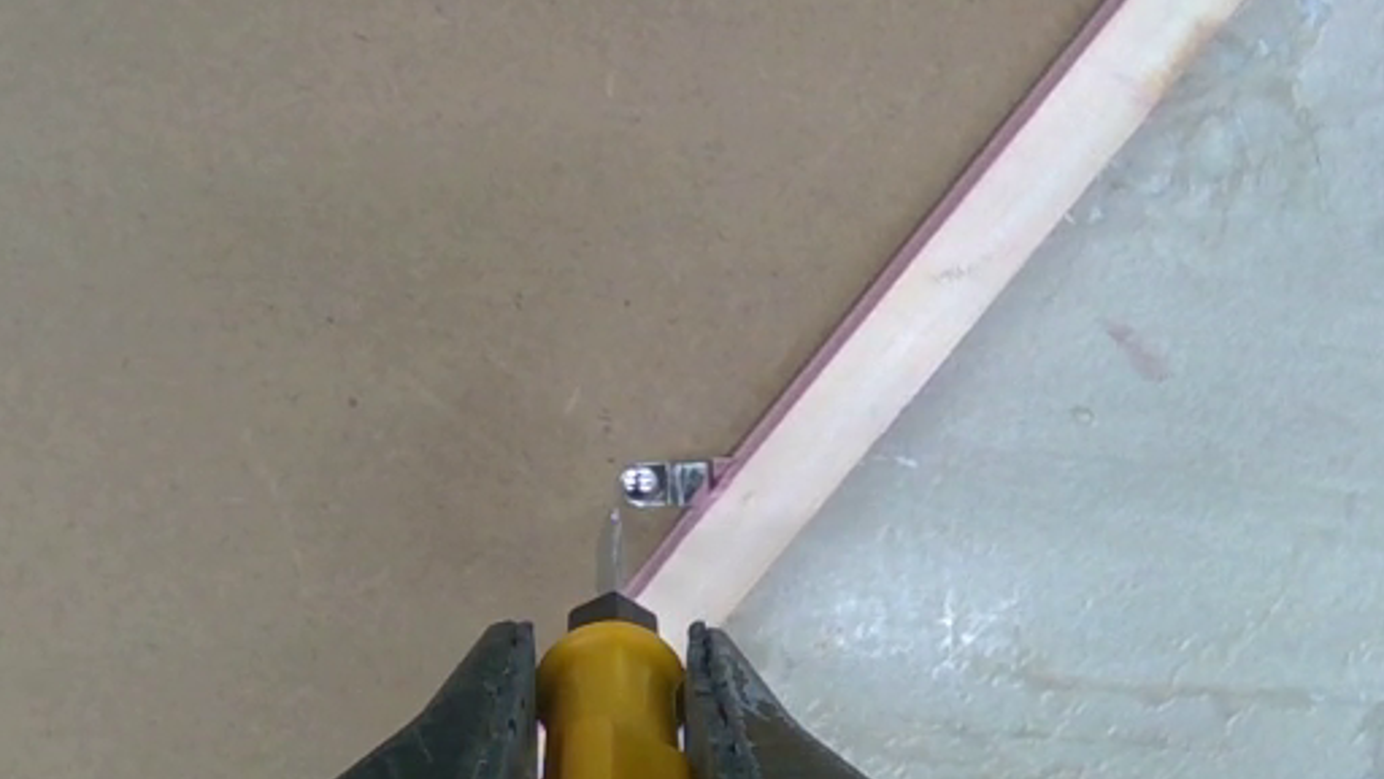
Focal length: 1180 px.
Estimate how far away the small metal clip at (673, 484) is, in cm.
20.5
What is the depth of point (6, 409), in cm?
19.8
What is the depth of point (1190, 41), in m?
0.19
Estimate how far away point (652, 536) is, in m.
0.21
